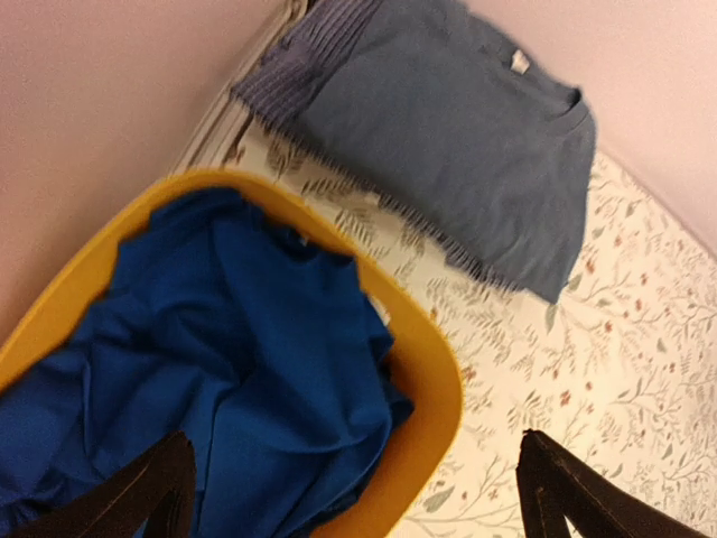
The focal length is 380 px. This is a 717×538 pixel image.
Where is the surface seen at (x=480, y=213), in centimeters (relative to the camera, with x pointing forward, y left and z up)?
(28.3, -9.7, 3.9)

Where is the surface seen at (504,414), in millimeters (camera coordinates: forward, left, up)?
(321, -140, -141)

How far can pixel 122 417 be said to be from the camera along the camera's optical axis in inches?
7.06

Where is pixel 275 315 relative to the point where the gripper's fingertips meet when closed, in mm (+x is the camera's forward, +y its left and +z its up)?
(100, 42, 25)

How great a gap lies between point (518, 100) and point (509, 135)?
43 mm

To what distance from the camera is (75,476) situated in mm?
164

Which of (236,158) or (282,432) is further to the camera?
(236,158)

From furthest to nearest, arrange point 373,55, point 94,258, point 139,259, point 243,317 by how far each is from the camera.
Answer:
point 373,55 → point 243,317 → point 139,259 → point 94,258

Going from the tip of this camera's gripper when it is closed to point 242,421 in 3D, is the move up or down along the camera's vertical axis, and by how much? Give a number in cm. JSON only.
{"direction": "down", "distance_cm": 3.4}

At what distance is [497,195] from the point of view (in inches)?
11.45

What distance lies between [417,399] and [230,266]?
5.27 inches

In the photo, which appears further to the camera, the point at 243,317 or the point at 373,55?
the point at 373,55

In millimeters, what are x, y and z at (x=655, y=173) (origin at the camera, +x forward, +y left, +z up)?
(432, -444, 134)

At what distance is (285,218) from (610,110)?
441mm

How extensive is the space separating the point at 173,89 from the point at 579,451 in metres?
0.527

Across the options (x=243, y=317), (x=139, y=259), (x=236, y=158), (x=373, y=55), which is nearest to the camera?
(x=139, y=259)

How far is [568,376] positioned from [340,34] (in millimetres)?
407

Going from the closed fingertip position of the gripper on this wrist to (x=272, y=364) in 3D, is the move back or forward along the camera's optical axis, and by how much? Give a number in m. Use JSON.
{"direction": "forward", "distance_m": 0.100}

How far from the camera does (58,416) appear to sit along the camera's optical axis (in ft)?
0.535

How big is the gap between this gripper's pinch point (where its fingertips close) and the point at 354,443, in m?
0.111

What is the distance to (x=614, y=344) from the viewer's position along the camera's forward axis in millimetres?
371

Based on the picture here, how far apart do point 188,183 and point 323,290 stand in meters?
0.092

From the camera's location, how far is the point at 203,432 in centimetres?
18.6

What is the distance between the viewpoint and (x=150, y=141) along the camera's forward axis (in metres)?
0.263

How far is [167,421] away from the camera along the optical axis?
0.611 feet

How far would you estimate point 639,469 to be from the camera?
35.2 centimetres
